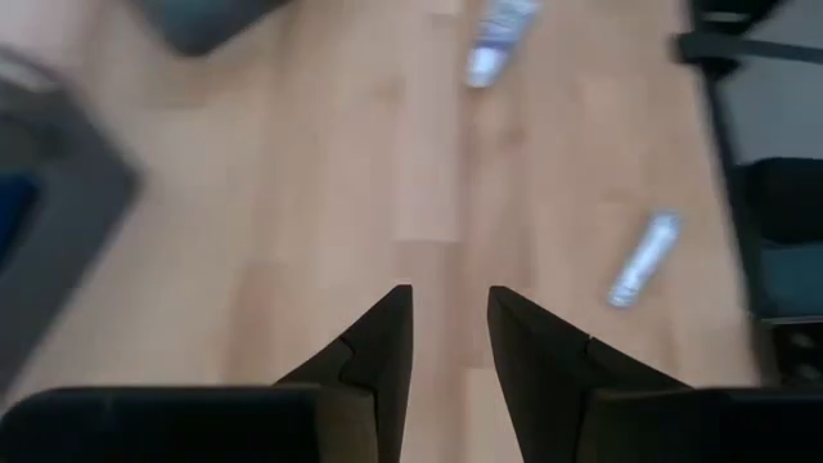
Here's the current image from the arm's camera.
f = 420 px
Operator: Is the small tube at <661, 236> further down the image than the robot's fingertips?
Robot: No.
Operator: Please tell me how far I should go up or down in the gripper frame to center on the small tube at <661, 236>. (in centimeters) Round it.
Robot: 4 cm down.
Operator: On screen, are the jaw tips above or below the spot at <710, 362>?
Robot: Above.
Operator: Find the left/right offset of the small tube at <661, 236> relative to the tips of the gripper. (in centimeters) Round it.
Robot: 16 cm to the right.
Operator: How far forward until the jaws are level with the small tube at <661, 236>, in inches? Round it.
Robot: 7 in.
